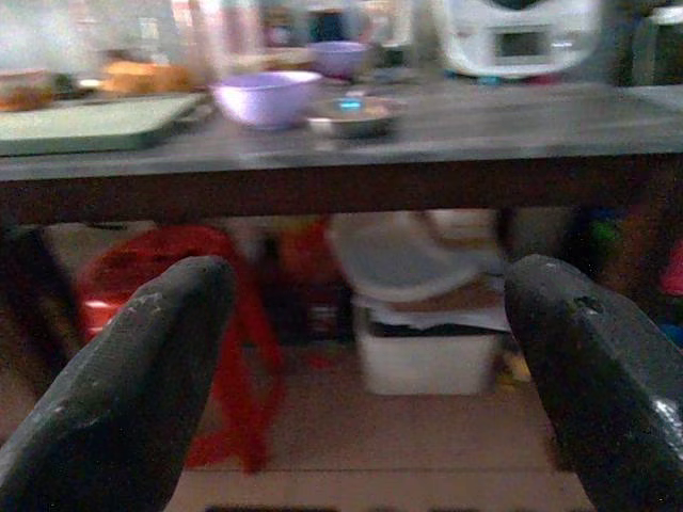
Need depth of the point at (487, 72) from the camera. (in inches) I'd estimate 31.6 in.
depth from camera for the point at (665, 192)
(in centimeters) 52.5 cm, roughly.
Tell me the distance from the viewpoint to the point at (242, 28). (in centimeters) 72.7 cm, roughly.
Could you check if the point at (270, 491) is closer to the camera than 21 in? no
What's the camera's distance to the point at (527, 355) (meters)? That's 0.090 m.
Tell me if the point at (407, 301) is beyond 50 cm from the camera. yes
